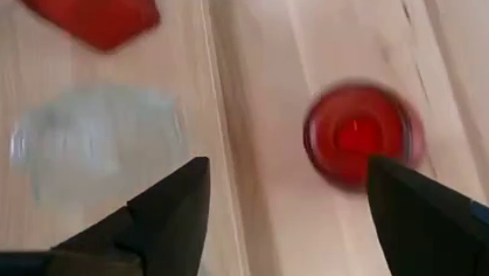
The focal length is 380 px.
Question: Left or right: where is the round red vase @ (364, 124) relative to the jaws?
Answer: Right!

